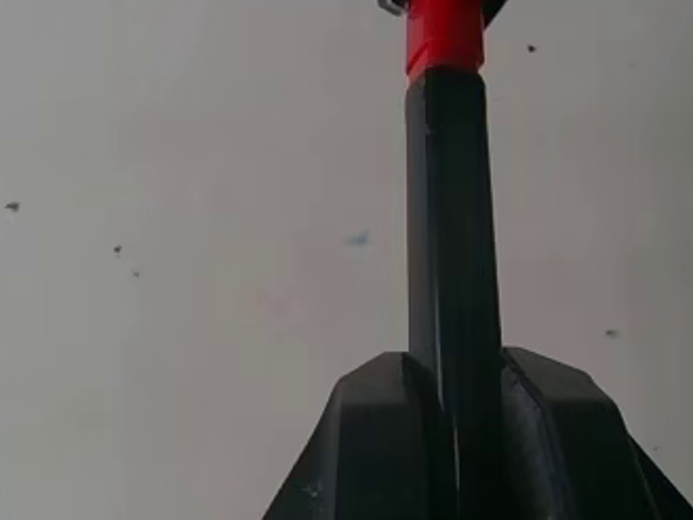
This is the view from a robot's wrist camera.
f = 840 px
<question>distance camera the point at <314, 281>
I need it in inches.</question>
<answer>Around 6.5 in.</answer>
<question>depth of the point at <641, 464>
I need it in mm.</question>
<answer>Around 70 mm.</answer>
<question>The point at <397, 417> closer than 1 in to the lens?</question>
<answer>Nope.</answer>
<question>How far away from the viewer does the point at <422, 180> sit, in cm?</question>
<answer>Around 9.9 cm.</answer>
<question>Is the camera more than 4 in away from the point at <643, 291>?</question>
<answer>Yep.</answer>
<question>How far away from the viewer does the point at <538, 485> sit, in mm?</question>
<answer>Around 69 mm.</answer>
